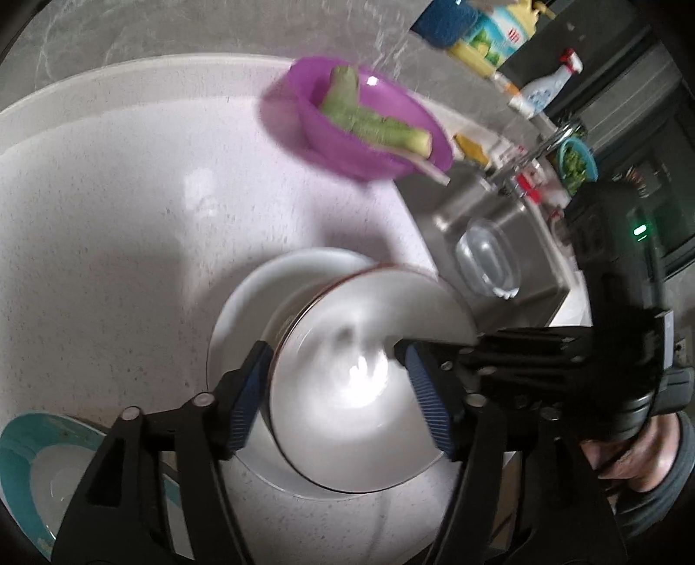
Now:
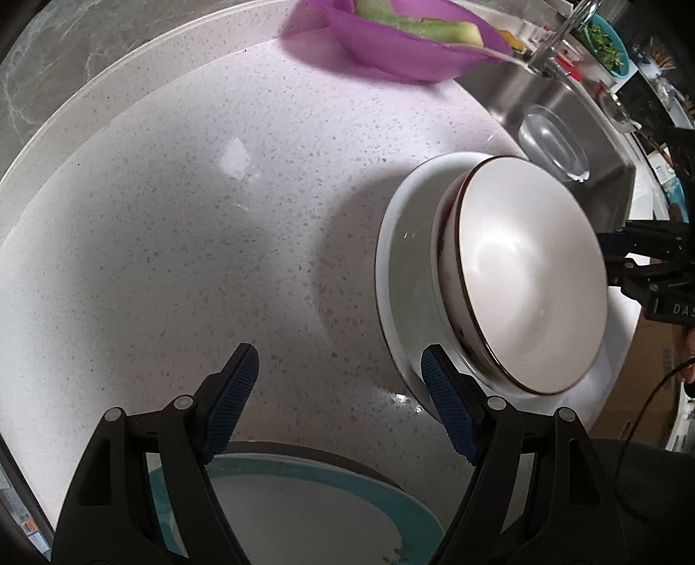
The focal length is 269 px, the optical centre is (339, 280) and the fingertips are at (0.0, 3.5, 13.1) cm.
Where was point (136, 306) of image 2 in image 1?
[57, 282]
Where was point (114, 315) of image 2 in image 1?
[38, 281]
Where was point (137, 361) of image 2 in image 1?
[44, 328]
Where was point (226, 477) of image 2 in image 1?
[81, 448]
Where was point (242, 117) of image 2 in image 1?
[194, 160]
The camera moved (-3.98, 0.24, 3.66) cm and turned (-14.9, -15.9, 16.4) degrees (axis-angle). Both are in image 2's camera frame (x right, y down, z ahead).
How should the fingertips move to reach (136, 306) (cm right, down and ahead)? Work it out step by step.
In image 1: (57, 282)
Lens distortion: too large to triangulate
Depth: about 16.4 cm
Right of the camera: about -15.8 cm
Down from the camera: about 2.0 cm
Offset = (right, down, depth) - fingertips = (-15.8, 2.0, 16.4) - (0.0, 3.5, 13.1) = (-15.8, -1.5, 3.3) cm
Between the fingers? no
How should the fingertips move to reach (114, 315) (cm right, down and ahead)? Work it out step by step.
In image 1: (38, 281)
Lens distortion: too large to triangulate
Depth: about 15.9 cm
Right of the camera: about -18.2 cm
Down from the camera: about 2.8 cm
Offset = (right, down, depth) - fingertips = (-18.2, 2.8, 15.9) - (0.0, 3.5, 13.1) = (-18.2, -0.7, 2.8) cm
Between the fingers? no
